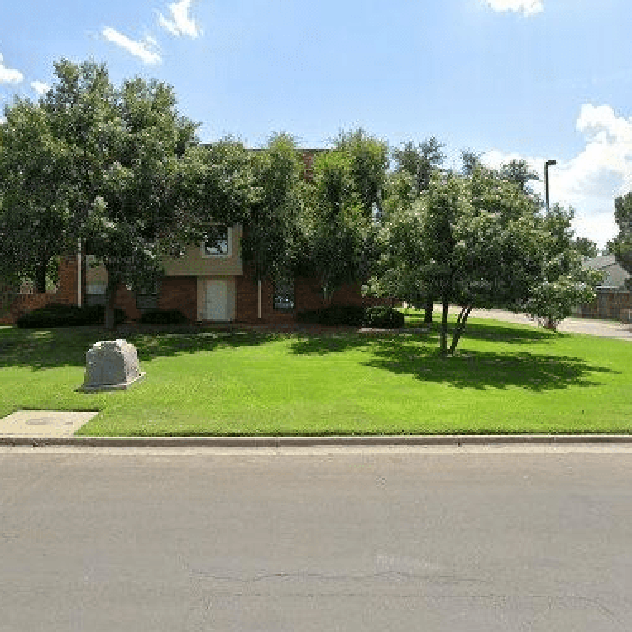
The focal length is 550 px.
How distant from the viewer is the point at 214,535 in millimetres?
5243

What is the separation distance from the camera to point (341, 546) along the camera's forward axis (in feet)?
16.8

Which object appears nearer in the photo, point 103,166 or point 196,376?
point 196,376

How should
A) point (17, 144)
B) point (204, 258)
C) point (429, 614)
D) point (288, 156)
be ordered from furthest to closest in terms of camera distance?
point (204, 258) → point (288, 156) → point (17, 144) → point (429, 614)

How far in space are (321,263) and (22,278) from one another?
11.7m

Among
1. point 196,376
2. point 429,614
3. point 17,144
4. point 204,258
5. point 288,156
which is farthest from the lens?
point 204,258

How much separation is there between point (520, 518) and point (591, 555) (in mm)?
839

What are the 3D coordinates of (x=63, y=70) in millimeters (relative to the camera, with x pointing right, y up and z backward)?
(-9366, 9125, -19100)

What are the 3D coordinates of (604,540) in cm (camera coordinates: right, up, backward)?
(268, -209, -551)

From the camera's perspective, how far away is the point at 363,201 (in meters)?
24.3

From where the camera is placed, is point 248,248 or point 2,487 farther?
point 248,248

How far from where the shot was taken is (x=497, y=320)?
38434 millimetres

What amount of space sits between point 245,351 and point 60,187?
825 cm

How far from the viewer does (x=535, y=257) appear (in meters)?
16.2

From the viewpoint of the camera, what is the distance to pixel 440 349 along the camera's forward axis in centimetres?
1872

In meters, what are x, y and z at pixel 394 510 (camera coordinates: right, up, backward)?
(0.81, -2.06, -6.03)

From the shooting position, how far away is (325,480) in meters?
6.91

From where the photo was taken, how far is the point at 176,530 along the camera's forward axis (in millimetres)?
5314

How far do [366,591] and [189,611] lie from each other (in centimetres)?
135

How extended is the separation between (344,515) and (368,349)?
43.9ft

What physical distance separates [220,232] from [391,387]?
15521 millimetres

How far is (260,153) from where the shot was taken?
22.7 m

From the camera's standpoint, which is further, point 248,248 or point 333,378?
point 248,248
